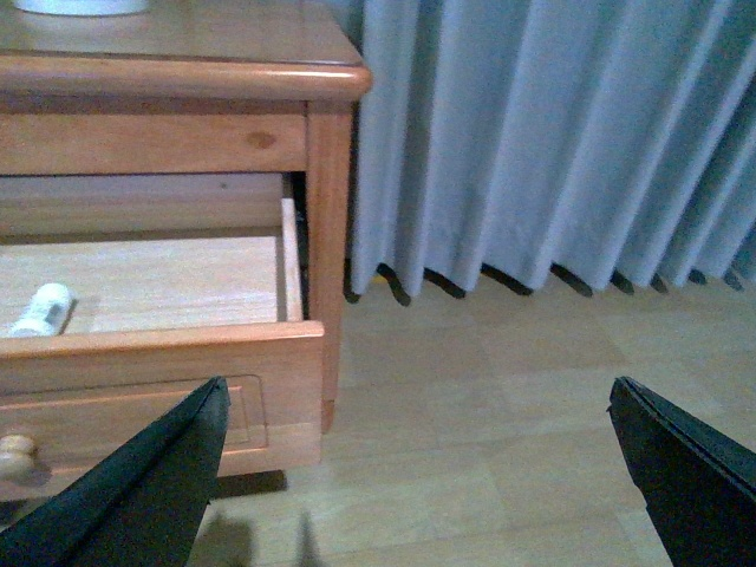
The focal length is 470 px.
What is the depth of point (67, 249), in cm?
46.9
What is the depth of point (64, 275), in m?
0.443
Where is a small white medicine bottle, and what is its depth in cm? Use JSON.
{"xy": [41, 308], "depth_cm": 38.3}
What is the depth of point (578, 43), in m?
0.726
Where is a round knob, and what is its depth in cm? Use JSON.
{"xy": [18, 453], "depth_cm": 28.1}
